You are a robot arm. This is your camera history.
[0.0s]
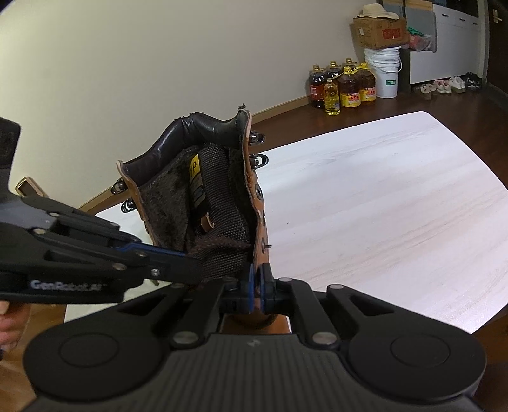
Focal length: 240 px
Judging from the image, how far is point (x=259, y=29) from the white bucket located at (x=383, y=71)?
That's roughly 0.93 m.
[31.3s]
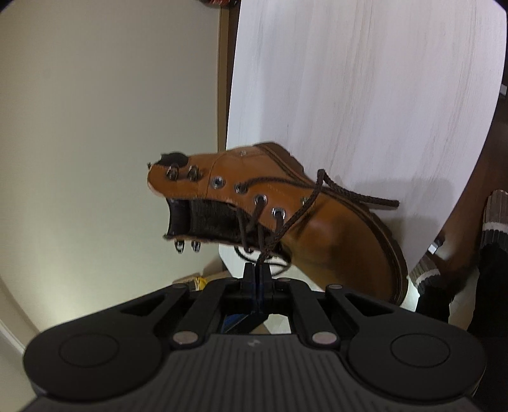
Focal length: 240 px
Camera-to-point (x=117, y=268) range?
1.88 m from the camera.
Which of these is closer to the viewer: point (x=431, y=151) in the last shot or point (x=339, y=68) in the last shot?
That would be point (x=431, y=151) in the last shot.
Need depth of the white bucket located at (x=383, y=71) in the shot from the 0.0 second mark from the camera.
1.30 m from the camera.
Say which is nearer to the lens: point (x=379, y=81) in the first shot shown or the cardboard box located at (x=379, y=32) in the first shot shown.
Closer: the cardboard box located at (x=379, y=32) in the first shot shown
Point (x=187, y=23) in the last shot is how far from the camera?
Roughly 1.17 m from the viewpoint.
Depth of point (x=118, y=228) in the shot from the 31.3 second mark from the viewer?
About 1.71 m.
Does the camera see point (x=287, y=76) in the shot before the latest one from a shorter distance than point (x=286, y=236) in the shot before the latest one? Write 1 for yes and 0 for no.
0
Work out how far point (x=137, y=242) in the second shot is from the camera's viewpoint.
The depth is 1.86 m.
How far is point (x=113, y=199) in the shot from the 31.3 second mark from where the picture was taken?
1.59 m, roughly.
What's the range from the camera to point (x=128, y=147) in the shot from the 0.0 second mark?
I'd estimate 1.53 m.
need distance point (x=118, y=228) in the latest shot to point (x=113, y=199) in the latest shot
Around 0.27 m.
